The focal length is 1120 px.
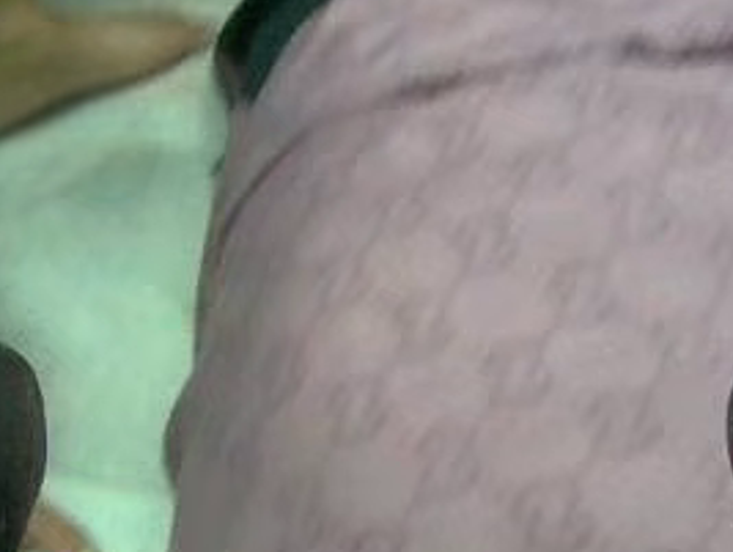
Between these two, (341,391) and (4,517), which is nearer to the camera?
(4,517)

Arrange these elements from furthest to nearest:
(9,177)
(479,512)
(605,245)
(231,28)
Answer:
(9,177)
(231,28)
(605,245)
(479,512)

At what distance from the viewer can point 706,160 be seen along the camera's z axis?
248 millimetres

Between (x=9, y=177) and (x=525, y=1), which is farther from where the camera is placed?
(x=9, y=177)

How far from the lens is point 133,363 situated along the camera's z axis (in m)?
0.772

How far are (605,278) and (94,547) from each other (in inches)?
20.97

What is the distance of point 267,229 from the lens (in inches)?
11.62

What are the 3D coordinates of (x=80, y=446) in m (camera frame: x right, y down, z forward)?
(-0.192, 0.114, 0.735)

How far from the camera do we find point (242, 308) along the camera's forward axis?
28.3cm

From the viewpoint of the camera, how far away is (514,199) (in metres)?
0.250

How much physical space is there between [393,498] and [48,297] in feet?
2.131

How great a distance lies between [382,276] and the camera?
247mm

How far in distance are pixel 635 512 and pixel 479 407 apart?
37mm

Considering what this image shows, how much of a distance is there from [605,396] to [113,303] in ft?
2.091

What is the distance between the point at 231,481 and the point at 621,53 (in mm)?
142

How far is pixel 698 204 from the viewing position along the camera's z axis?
24.0 centimetres

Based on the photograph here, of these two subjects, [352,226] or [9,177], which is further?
[9,177]

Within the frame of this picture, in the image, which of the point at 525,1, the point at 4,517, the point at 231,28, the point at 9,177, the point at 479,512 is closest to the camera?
the point at 4,517

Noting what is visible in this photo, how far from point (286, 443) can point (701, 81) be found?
0.426ft

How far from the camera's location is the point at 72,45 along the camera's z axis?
87.1 centimetres

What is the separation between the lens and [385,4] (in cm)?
33.0

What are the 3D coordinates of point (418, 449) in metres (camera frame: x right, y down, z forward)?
(0.009, 0.033, 0.214)

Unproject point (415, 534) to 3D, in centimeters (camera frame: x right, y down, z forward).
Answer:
(0.9, 4.7, 20.3)
